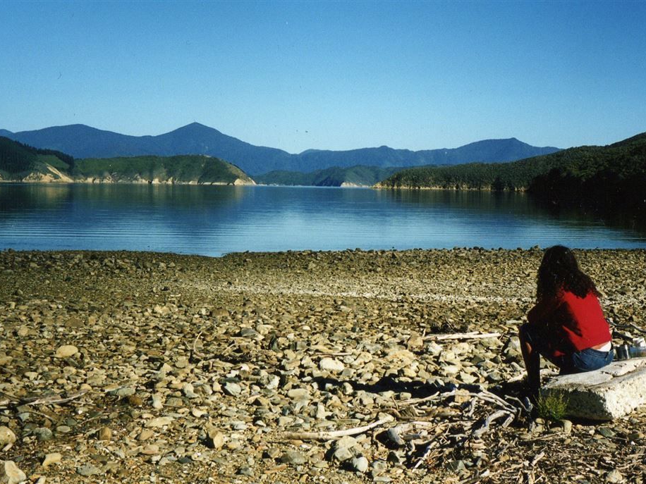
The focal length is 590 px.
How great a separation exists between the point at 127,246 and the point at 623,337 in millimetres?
30263

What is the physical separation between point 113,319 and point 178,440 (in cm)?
596

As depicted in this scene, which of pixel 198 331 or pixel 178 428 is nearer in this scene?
pixel 178 428

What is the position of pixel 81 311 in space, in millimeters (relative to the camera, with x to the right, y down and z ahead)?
(-4772, 1381, 11736)

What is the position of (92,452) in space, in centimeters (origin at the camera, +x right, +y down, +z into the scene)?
(-207, 190, 533)

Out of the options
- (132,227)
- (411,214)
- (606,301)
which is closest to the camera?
(606,301)

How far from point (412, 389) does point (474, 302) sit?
817 cm

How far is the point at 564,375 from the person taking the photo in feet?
21.9

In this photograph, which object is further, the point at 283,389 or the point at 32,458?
the point at 283,389

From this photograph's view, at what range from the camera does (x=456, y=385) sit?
745cm

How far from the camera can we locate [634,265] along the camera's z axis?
23125mm

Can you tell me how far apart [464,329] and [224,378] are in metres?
5.30

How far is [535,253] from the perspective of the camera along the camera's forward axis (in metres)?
28.9

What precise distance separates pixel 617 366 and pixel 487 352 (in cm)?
281

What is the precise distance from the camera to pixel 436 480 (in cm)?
510

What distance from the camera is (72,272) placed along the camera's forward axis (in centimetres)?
1962

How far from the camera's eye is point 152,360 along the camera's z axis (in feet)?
28.0

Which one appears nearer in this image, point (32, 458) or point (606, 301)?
point (32, 458)

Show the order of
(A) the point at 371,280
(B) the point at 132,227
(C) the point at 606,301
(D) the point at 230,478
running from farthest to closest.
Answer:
(B) the point at 132,227, (A) the point at 371,280, (C) the point at 606,301, (D) the point at 230,478

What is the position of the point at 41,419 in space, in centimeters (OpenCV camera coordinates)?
(-285, 180, 602)

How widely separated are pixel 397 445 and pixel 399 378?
2205 mm

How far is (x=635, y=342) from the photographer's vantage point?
7.35 m

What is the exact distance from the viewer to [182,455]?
5.38 m
